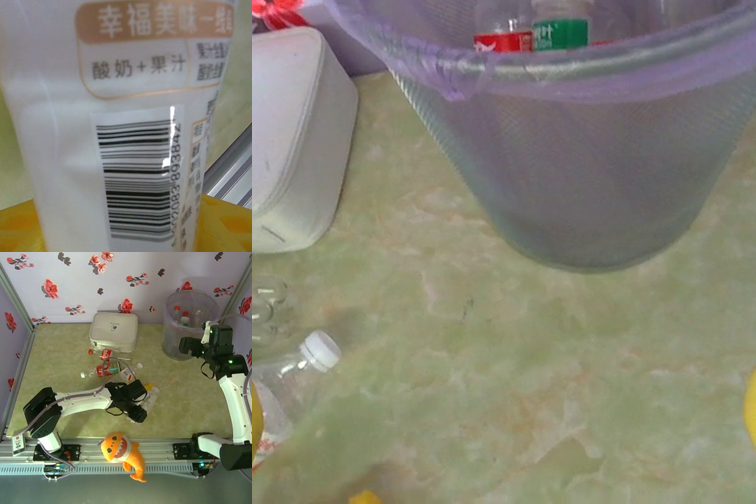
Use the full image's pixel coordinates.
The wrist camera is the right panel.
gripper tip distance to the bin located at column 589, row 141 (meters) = 0.157
